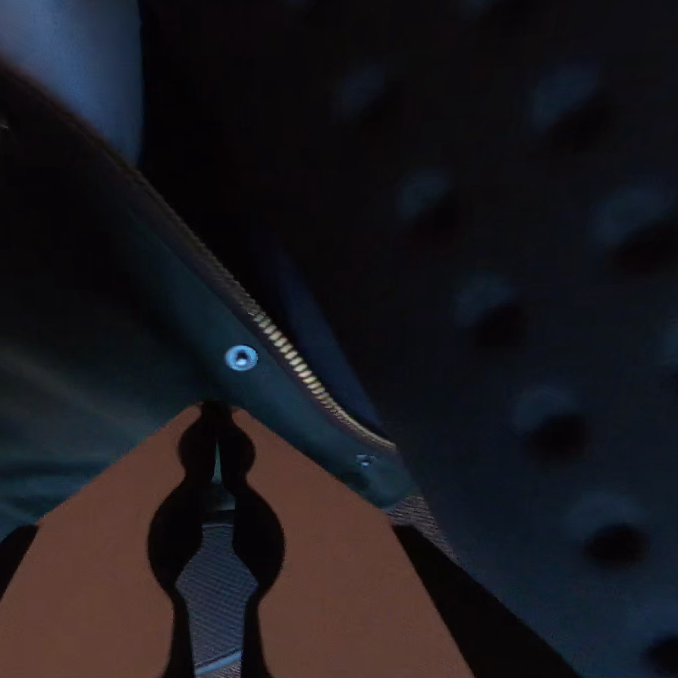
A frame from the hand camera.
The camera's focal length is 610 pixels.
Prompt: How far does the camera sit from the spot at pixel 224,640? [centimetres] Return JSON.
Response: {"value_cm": 26.8}

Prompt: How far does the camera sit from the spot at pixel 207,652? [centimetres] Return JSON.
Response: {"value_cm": 27.1}

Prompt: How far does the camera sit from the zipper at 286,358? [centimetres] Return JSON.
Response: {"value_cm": 14.2}

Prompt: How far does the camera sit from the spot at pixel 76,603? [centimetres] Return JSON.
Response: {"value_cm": 7.1}

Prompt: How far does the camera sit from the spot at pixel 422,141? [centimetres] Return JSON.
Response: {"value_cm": 11.9}

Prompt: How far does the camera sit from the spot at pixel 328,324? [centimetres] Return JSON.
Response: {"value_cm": 13.2}

